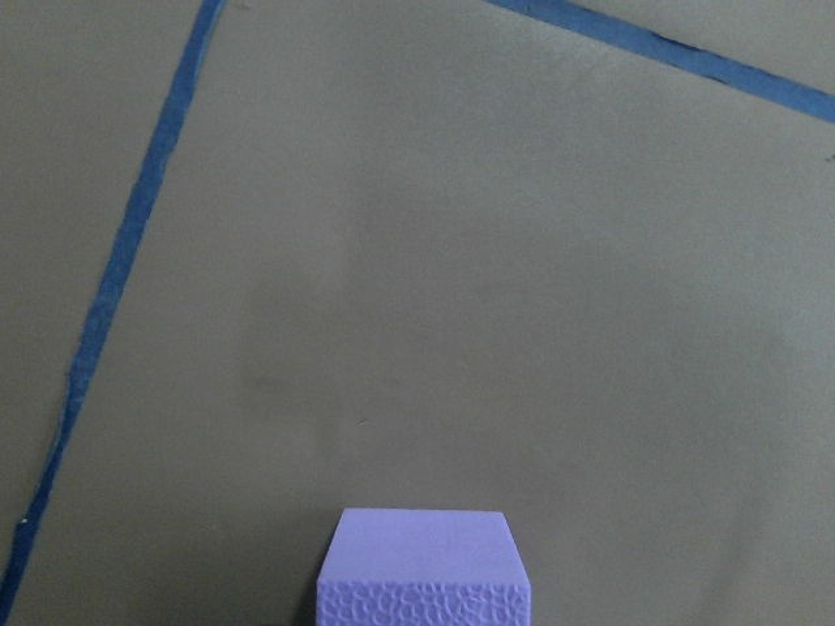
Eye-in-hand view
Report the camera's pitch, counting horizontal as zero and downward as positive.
Around 89 degrees.
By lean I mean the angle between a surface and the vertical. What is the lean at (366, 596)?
Around 88 degrees.
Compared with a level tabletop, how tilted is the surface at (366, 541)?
Around 89 degrees.
